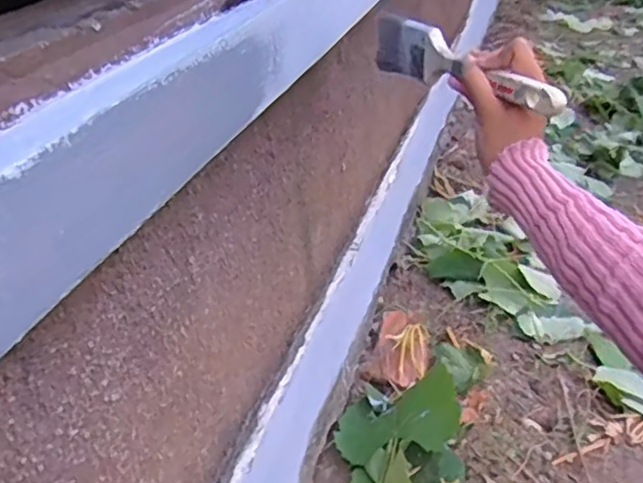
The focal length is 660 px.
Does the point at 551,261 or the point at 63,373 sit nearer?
the point at 63,373

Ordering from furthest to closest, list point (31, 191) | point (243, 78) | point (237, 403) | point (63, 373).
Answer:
point (237, 403) → point (243, 78) → point (63, 373) → point (31, 191)

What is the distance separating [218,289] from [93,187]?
206 millimetres

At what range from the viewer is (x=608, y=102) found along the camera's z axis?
1.857 metres

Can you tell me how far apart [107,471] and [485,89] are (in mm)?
377

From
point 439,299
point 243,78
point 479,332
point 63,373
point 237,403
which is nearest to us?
point 63,373

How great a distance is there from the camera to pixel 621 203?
144.5 centimetres

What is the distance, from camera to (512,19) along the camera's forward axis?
270.1 centimetres

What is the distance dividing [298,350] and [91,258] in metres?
0.412

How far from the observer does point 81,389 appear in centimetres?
39.6

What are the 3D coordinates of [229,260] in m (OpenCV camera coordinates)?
(-0.076, 0.015, 0.563)

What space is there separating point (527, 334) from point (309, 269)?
45.4cm

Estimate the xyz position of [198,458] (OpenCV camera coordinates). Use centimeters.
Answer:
(-9.9, 17.5, 54.9)

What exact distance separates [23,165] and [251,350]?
0.354 meters

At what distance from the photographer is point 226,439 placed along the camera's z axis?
0.598 m

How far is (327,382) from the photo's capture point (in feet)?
2.888

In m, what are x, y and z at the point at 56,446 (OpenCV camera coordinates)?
(-0.147, 0.114, 0.383)

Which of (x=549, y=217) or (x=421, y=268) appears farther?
(x=421, y=268)

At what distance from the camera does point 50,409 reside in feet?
1.224

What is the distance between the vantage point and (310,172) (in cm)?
73.1

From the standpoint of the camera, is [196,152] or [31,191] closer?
[31,191]

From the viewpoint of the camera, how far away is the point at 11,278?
1.017 feet

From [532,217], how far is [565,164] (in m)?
1.176
